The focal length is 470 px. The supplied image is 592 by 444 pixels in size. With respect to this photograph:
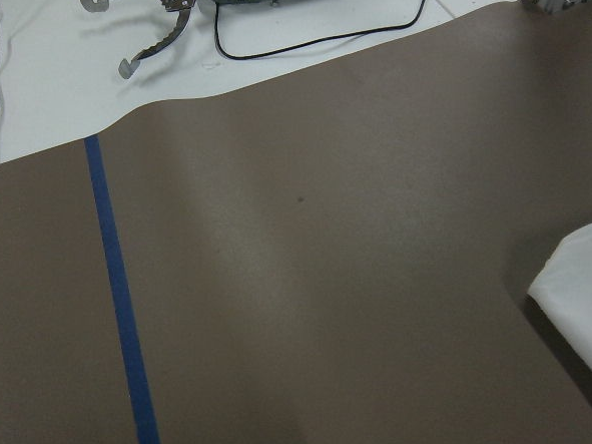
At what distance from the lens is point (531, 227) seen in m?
0.278

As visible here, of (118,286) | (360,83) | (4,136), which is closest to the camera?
(118,286)

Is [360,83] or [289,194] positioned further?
[360,83]

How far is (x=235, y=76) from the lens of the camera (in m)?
0.533

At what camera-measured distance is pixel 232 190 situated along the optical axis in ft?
1.010

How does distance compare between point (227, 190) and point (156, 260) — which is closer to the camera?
point (156, 260)

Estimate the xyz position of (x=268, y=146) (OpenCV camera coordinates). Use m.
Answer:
(-0.019, -0.053, 0.327)

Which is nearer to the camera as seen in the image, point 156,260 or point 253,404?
point 253,404

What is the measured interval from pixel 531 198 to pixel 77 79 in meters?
0.498

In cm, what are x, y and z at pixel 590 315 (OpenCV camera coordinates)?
(15.4, 4.9, 24.4)

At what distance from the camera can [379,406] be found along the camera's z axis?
0.228 m

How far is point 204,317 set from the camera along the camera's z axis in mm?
260

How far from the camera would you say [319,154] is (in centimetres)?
32.0

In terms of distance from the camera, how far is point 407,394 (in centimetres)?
23.1

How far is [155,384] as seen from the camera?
241mm

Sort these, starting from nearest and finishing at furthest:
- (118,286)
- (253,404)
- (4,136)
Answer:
(253,404) < (118,286) < (4,136)

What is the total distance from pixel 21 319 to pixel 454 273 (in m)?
0.250

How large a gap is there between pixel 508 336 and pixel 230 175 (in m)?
0.193

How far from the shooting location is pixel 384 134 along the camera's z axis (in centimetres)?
32.6

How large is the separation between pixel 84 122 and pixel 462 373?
0.453 metres

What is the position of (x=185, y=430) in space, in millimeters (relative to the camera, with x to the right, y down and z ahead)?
(-55, 103, 228)

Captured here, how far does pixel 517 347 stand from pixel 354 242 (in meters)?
0.103

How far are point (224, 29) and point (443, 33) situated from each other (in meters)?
0.298
